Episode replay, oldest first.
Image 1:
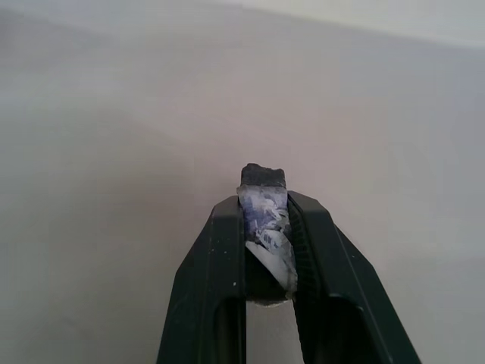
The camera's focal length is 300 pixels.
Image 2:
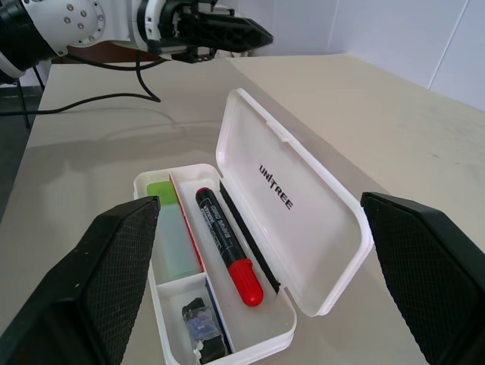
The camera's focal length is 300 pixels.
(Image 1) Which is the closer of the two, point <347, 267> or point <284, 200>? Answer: That would be point <347, 267>.
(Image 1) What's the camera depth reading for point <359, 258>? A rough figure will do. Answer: Depth: 6 cm.
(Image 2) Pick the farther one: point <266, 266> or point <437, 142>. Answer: It would be point <437, 142>.
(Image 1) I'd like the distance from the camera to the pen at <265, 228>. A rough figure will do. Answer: It's 8 cm away.
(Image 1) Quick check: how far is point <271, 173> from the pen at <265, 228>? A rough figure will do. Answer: approx 3 cm
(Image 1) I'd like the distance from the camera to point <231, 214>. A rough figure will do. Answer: Roughly 7 cm from the viewpoint.
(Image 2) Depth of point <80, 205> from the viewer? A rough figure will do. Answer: 29 cm from the camera.
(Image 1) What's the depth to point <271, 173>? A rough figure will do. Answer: Depth: 10 cm.
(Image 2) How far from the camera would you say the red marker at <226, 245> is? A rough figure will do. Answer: Close to 25 cm.
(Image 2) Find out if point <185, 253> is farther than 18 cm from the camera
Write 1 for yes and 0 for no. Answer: 1
